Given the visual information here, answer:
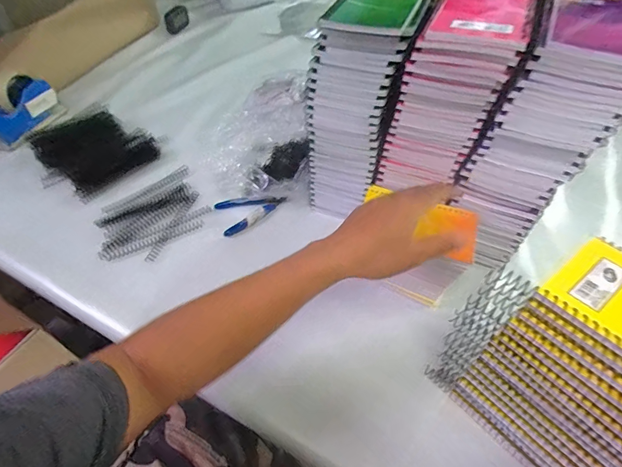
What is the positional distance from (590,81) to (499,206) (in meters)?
0.154

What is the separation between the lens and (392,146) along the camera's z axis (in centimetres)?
45.3

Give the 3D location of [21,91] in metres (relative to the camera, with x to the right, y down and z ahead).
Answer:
(-0.570, -0.278, 0.662)

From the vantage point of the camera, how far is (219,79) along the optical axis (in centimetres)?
84.1

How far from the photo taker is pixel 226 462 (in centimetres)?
48.0

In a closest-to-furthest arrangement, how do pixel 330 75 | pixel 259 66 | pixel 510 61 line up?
1. pixel 510 61
2. pixel 330 75
3. pixel 259 66

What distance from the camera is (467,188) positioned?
0.449 metres

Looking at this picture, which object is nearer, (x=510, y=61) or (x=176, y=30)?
(x=510, y=61)

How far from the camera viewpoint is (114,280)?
1.613 feet

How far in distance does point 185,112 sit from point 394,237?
24.15 inches

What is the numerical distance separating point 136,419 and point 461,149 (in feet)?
1.357

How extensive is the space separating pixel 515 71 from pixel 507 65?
13 mm

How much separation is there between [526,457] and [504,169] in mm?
282

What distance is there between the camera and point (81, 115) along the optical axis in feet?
2.251

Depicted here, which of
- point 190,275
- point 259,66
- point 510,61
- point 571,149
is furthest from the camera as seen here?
point 259,66

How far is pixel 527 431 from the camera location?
0.348 metres

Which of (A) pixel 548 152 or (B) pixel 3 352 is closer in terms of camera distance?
(A) pixel 548 152

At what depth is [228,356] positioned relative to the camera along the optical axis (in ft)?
1.061

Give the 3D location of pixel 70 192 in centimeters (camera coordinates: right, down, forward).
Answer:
(-40.5, -6.9, 57.5)

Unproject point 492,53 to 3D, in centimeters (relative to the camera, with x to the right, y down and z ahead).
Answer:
(15.6, -15.8, 33.7)

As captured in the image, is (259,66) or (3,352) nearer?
(3,352)

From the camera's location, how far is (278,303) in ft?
1.058

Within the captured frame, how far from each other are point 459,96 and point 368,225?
16.4cm
